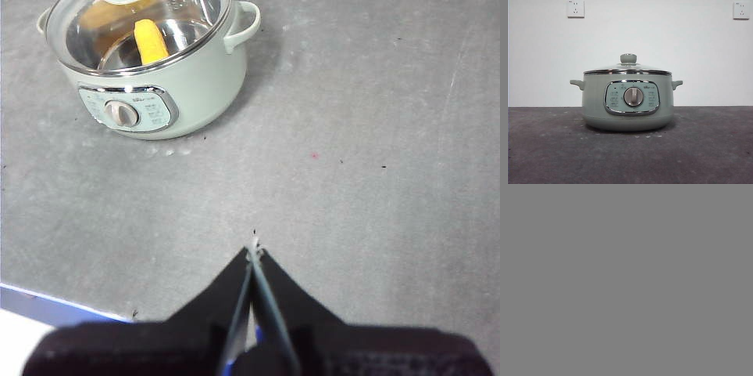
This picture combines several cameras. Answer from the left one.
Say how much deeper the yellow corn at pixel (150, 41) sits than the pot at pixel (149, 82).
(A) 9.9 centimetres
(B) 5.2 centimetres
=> (A)
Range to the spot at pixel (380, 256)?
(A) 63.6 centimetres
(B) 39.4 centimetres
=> (B)
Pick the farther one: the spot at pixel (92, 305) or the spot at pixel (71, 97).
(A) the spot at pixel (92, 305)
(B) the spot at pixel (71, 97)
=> (B)
